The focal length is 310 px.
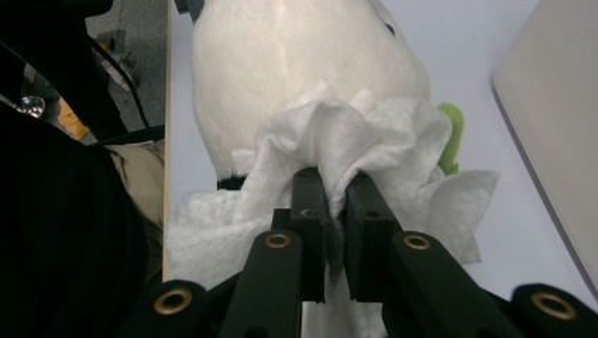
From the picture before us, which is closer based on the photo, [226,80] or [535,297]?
[535,297]

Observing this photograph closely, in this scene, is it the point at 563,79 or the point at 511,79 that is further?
the point at 511,79

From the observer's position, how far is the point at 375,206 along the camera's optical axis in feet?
0.262

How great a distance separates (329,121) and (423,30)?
0.313m

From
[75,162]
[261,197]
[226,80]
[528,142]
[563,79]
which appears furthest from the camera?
[75,162]

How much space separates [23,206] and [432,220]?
0.347 metres

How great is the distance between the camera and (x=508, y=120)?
28.5 cm

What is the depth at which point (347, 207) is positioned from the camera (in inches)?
3.54

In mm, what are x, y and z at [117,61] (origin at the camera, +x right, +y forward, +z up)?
(-651, 1095, 389)

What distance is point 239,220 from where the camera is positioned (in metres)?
0.104

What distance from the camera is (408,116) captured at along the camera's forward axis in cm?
10.0

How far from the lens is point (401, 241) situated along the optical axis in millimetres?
69

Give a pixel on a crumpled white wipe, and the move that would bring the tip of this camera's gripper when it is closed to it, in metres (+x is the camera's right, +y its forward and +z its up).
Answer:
[353, 141], offset (0.008, -0.018, 0.015)

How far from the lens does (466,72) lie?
312 mm

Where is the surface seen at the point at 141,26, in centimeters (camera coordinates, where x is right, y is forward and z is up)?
(-69.4, 134.5, 63.4)

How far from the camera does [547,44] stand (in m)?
0.224

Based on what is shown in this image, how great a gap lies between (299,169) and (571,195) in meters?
0.227
